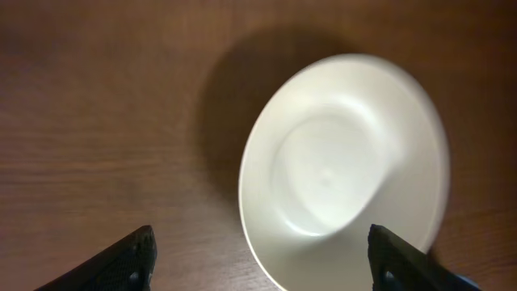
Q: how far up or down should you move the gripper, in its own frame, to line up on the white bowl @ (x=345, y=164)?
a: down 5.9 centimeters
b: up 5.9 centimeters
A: a
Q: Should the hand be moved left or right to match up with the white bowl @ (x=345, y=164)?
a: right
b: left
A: a
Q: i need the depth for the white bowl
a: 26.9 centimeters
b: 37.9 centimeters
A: a
